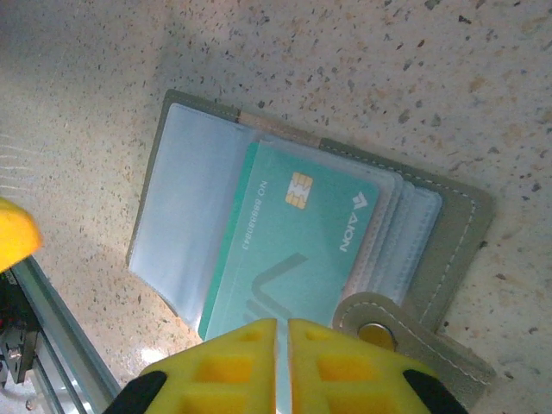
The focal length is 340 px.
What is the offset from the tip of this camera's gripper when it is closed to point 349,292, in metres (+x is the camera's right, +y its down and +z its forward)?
(0.021, -0.009, 0.010)

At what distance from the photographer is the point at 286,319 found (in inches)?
4.59

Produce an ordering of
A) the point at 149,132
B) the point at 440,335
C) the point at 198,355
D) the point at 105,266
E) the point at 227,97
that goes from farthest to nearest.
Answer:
the point at 105,266 → the point at 149,132 → the point at 227,97 → the point at 440,335 → the point at 198,355

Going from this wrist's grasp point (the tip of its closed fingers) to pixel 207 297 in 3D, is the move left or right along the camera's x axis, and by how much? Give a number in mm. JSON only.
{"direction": "left", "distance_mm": 31}

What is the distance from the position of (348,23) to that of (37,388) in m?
0.39

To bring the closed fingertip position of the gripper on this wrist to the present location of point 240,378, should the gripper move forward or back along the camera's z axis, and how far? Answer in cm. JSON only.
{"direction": "back", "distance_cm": 2.1}

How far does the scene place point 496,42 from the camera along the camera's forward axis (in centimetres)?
9.0

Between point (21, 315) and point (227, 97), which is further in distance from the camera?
point (21, 315)

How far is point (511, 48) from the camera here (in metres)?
0.09

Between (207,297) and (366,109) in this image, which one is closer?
(366,109)

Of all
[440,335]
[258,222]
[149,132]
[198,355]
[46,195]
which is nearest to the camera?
[198,355]

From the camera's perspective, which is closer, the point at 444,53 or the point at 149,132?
the point at 444,53

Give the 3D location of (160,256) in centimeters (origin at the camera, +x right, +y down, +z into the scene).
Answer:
(-6.0, 2.4, 17.3)

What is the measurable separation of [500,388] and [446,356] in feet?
0.07

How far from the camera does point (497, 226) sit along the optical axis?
0.09 m

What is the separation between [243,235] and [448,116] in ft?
0.26

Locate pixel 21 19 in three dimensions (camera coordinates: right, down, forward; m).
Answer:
(-0.301, -0.225, 0.395)

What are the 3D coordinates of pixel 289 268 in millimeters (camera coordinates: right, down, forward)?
(4, 20, 115)

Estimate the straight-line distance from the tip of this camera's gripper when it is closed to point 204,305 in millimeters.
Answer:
60

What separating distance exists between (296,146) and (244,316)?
66 millimetres

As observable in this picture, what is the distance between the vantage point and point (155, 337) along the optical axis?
0.19 m

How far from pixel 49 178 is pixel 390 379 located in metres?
0.35

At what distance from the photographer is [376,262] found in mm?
101

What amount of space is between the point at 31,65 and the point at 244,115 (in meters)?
0.35

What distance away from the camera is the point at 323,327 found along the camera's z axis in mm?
82

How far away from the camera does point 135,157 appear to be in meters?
0.21

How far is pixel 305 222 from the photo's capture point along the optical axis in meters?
0.11
